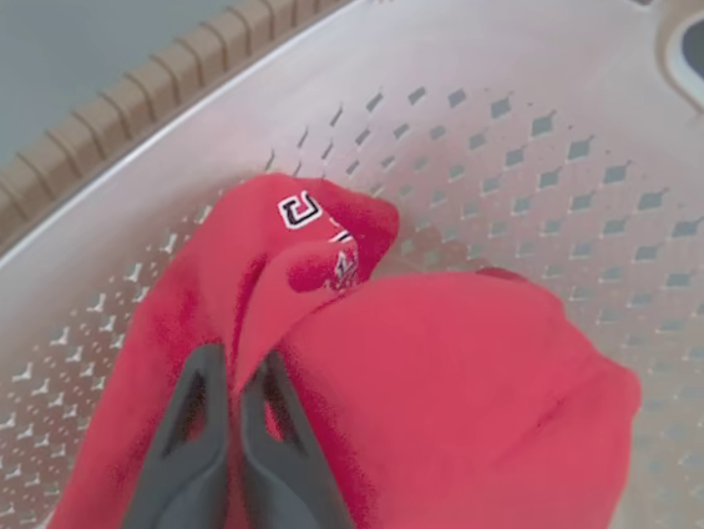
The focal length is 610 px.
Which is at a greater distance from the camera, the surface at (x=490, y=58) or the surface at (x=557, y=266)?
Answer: The surface at (x=557, y=266).
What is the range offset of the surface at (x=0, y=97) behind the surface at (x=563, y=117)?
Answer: 8.7 cm.
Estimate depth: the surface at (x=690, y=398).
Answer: 21.0 cm.
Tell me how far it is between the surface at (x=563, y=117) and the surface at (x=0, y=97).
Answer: 24.9 cm.
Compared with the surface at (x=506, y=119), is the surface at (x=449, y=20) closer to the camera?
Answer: Yep.
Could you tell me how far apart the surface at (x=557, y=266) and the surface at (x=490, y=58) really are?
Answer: 7.7 cm.
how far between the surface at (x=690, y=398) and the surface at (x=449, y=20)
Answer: 14.3 cm.
